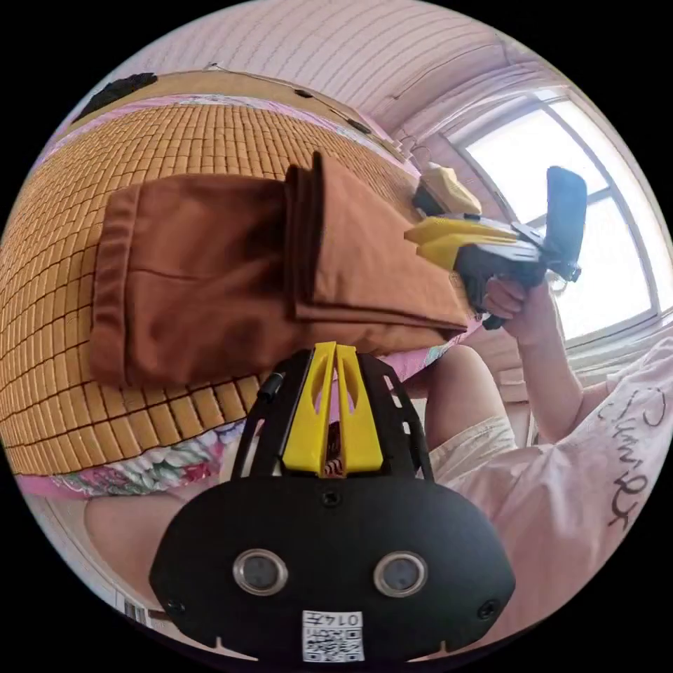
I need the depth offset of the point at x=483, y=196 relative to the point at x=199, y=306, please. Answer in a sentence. The point at x=483, y=196 sits 32.7 inches further back.
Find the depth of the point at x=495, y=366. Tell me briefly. Close to 48.0 inches.
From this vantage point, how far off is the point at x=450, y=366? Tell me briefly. 16.4 inches.
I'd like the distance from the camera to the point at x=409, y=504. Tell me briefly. Estimated at 1.7 inches.
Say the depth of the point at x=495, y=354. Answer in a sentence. It's 47.9 inches away.
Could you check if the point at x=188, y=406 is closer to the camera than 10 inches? yes
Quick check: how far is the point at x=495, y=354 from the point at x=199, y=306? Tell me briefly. About 66.4 inches.
